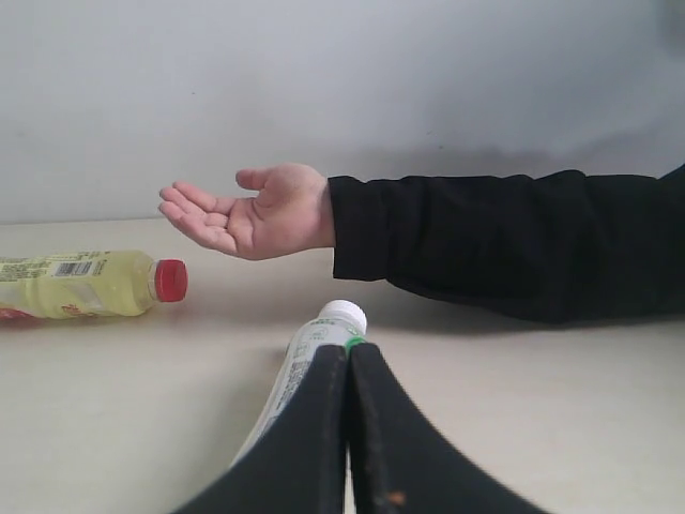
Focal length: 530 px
(1) If the picture were rotated 90 degrees to the right, would the yellow bottle at <60, 286> sit below or above the red cap at <172, 273>?
Solution: above
(2) Which border of the frame, left or right, lies furthest from the yellow bottle at <60, 286>?
Solution: right
(3) To tow the red cap at <172, 273> toward the nearer side edge of the picture, do you pull it right?
Solution: no
